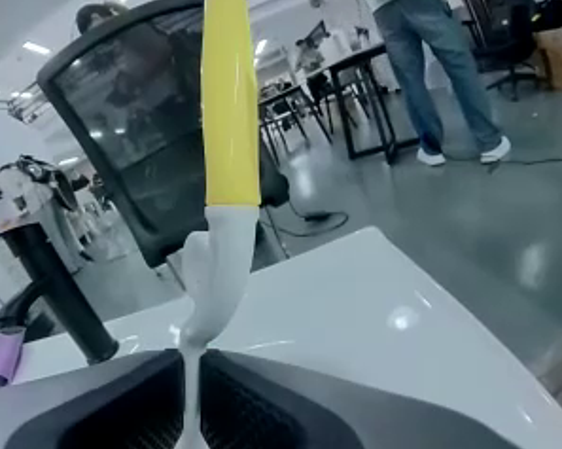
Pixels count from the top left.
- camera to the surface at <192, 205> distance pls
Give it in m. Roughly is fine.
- 0.7 m
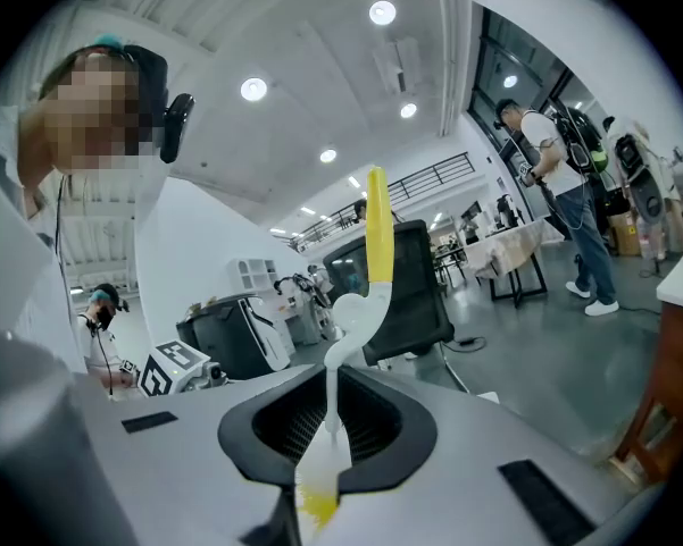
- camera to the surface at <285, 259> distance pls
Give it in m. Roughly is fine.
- 4.2 m
